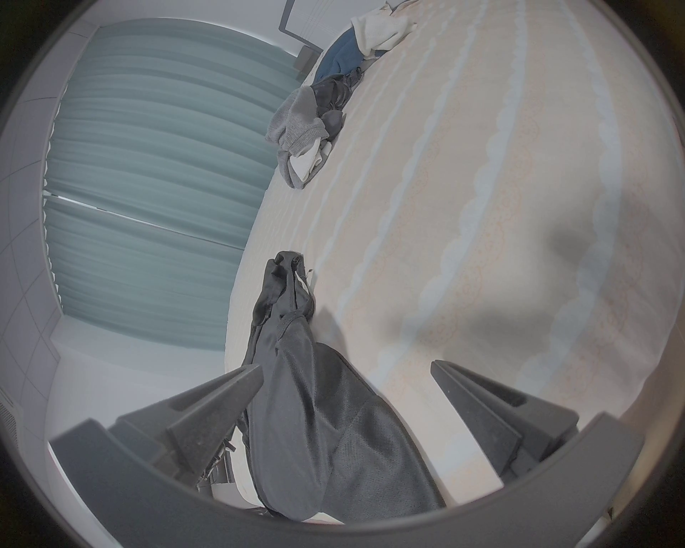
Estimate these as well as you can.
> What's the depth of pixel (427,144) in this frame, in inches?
5.6 in
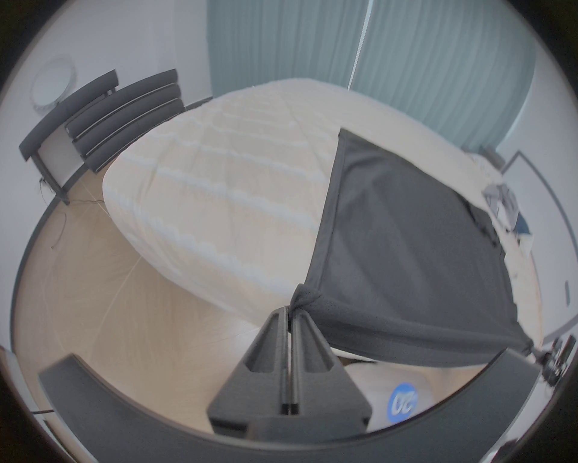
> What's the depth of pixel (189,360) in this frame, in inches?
14.7 in
